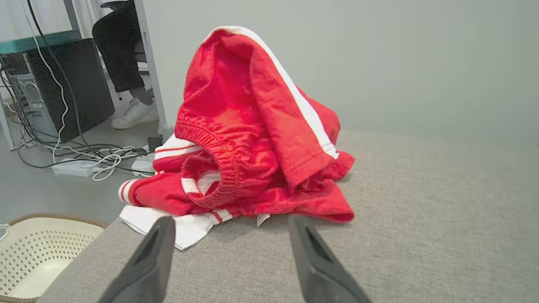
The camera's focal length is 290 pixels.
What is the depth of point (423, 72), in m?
0.598
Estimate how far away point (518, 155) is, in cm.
33.0
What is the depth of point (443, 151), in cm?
34.9
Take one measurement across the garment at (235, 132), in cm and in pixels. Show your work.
Physical span ≈ 18.7 cm
Edge pixels: (235, 216), (237, 27)
Span in pixels = √((237 − 235)² + (216 − 27)²) = 189 px
